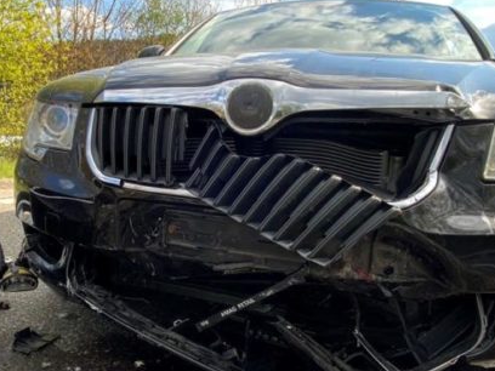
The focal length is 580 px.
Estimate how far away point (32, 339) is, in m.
2.705
